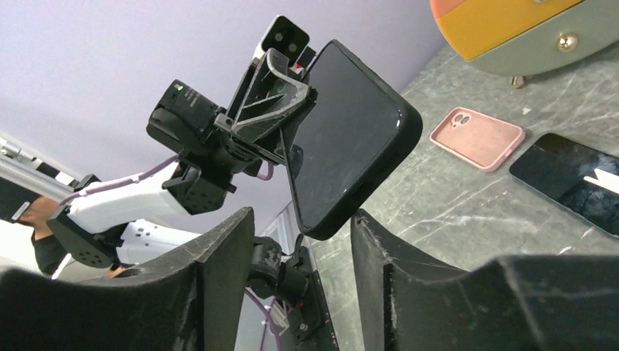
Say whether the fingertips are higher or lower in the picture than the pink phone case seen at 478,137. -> lower
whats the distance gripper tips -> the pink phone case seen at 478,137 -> 0.432 metres
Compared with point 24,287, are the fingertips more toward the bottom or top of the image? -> top
